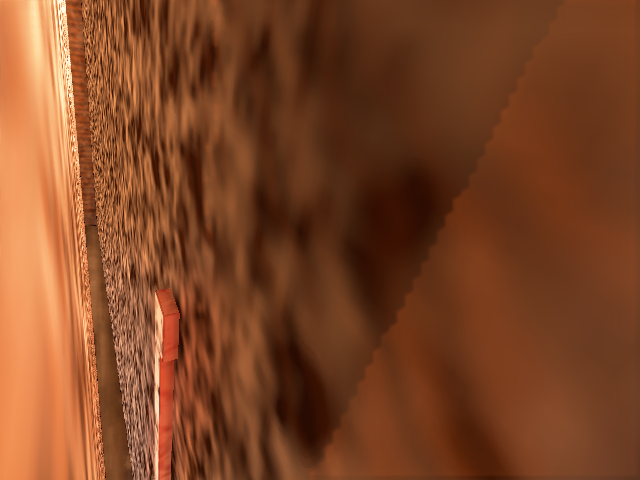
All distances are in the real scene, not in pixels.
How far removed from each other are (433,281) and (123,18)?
0.88 m

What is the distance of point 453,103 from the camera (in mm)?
109

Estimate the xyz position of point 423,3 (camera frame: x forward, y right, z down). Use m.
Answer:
(0.115, 0.033, -0.075)

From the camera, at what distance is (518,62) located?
0.301 feet

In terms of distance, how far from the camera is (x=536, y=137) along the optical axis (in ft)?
0.29

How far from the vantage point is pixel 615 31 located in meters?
0.07

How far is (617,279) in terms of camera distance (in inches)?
3.07

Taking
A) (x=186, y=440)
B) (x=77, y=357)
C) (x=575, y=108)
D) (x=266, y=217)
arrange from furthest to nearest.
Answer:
(x=186, y=440), (x=266, y=217), (x=77, y=357), (x=575, y=108)

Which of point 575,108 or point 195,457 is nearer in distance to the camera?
point 575,108

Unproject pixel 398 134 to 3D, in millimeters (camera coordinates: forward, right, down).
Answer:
(128, 28, -37)

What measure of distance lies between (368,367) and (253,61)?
18.9 centimetres

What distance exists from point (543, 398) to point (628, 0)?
0.297 feet

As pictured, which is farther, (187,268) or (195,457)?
(195,457)

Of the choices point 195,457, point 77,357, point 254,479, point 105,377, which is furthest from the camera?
point 105,377

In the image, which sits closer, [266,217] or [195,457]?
[266,217]

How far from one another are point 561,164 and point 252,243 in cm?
19.3

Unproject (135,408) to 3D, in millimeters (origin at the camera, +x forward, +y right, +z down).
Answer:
(1191, -602, 550)

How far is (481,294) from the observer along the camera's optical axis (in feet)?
0.34

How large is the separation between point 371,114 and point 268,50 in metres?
0.10

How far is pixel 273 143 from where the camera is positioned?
21.1 cm

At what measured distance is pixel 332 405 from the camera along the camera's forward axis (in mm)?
177

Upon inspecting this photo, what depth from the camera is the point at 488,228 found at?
102 mm

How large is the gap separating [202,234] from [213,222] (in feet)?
0.13
